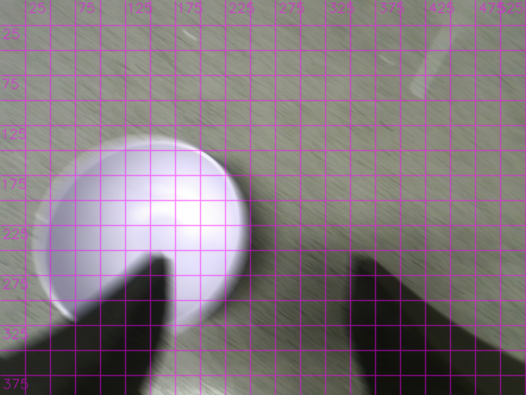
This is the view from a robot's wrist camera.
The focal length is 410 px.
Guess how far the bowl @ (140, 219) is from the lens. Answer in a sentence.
Measured from the camera, the bowl @ (140, 219) is 314 mm away.

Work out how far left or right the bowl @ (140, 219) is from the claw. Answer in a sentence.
The left/right gap between the gripper fingers and the bowl @ (140, 219) measures 92 mm to the left.

